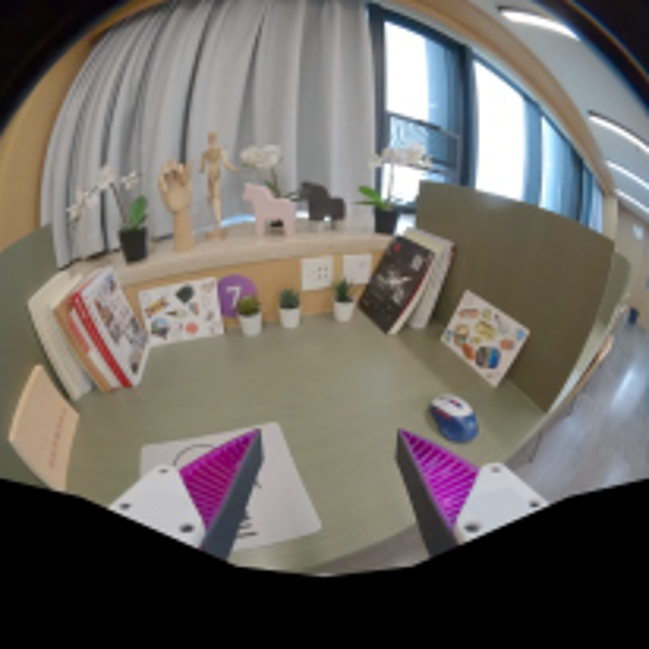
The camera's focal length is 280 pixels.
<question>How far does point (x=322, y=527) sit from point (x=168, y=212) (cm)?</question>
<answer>95.5</answer>
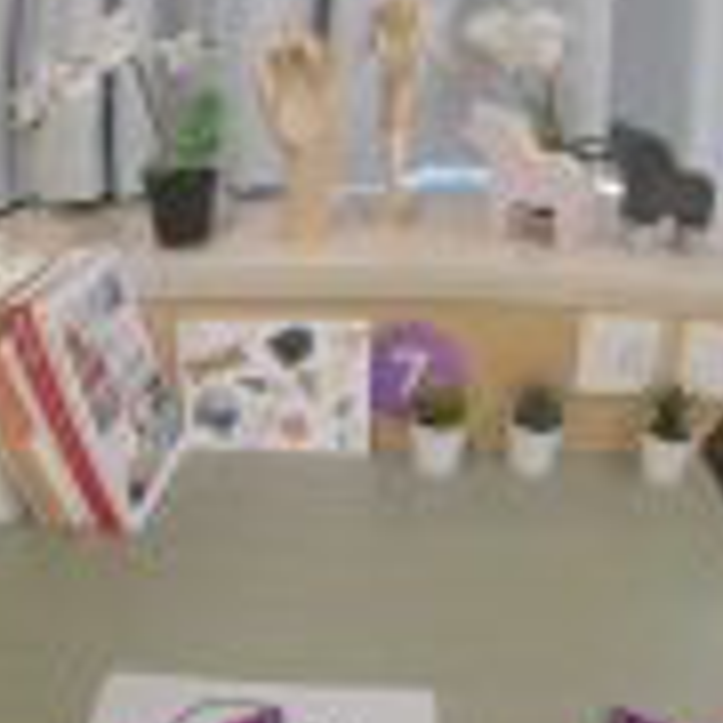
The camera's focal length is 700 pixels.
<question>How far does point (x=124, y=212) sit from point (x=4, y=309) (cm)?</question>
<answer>43.3</answer>
